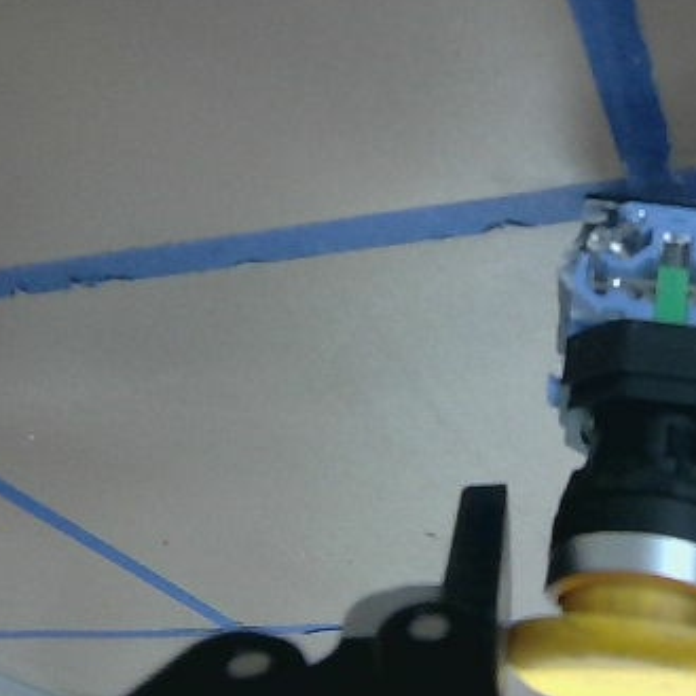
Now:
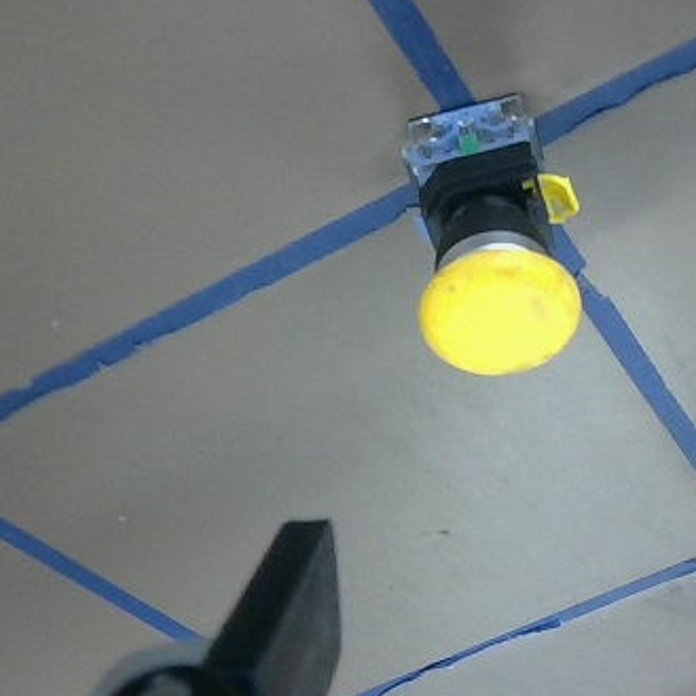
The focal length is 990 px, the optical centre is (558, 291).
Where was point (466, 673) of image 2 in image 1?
hidden
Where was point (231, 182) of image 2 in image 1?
[249, 130]
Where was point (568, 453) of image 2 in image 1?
hidden
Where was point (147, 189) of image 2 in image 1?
[114, 106]
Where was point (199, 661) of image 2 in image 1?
on the gripper
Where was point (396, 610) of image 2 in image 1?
[347, 573]
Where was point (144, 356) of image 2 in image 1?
[82, 294]
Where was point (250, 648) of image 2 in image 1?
on the gripper
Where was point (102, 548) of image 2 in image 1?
[1, 456]
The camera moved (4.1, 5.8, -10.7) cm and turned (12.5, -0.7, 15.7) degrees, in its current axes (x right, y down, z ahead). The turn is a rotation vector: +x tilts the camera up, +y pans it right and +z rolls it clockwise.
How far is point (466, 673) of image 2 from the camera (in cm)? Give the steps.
Match in image 1: hidden, so can't triangulate
Depth ~ 49.6 cm
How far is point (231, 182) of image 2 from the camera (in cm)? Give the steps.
Match in image 1: (249, 130)
Lens distortion: small
Without the rotation = (249, 130) rotated by (-12.5, 0.7, -15.7) degrees = (260, 432)
Shift in y = 432 - 182 = 250 px
Pixels from centre = 432 - 291 = 141 px
Depth = (focal length * move down - pixels from centre * move ahead) / shift = (990 * 5.8 - 141 * (-10.7)) / 250 = (5742 - (-1508.7)) / 250 = 7250.7 / 250 = 29.0 cm
